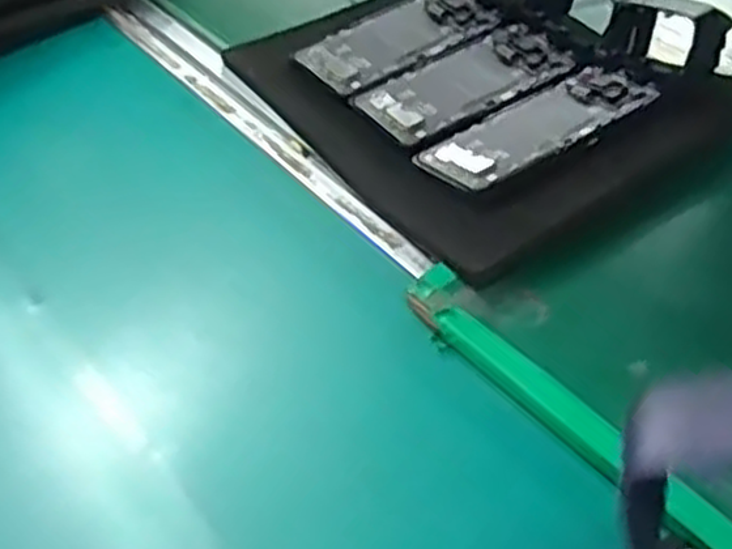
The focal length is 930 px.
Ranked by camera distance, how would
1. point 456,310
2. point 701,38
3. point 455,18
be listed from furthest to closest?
1. point 455,18
2. point 701,38
3. point 456,310

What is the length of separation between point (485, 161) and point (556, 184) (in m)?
0.05

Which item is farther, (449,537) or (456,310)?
(449,537)

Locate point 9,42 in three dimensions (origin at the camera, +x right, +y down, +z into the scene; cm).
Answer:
(-28.5, -18.8, 77.7)

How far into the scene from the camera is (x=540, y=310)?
505 millimetres

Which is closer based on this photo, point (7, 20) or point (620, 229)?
point (620, 229)

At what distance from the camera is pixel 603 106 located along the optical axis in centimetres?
59.4

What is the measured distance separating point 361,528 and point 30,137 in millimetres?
398

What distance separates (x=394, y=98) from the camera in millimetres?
656

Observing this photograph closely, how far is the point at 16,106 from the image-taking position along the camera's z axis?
0.74 metres

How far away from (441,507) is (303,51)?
0.39m

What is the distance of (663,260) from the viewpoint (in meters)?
0.54

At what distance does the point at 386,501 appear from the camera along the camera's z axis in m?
0.77

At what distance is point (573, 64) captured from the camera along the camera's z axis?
0.66m

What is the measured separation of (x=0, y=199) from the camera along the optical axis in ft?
2.25

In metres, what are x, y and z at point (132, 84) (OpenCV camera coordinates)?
(-0.178, -0.146, 0.730)

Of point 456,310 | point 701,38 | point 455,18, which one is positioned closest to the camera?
point 456,310

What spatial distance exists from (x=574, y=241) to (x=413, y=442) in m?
0.30

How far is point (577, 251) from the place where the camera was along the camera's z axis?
528 millimetres

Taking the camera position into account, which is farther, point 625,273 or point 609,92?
point 609,92

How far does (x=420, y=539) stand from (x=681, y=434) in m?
0.55

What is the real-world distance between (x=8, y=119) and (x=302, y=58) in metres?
0.23

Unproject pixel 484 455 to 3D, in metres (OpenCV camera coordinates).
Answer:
(0.100, 0.152, 0.780)
